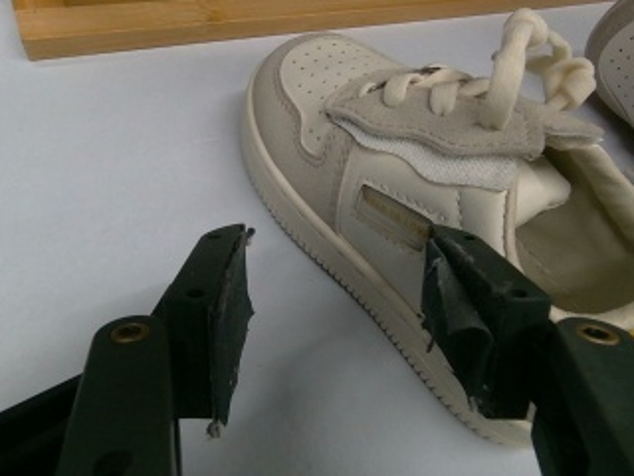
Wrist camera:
Query: Is the distance from the camera to the surface at <426, 167> greater than the distance to the surface at <228, 102>?
Result: Nope.
Query: distance from camera to the surface at <8, 439> (m)? Number only.
Result: 0.060
Query: What's the 3D distance the surface at <228, 102> to the surface at <159, 262> (m)? Number only.
Result: 0.082
Query: Give me the range from the camera to the surface at <159, 262>. Give it in m. Number only.
Result: 0.139
Query: Say whether the surface at <100, 286> is located less than 0.3 m from the camera that shot this.
Result: Yep.
Query: If I'm looking through this camera, how far away is the surface at <290, 143> (m)? Number only.
Result: 0.141
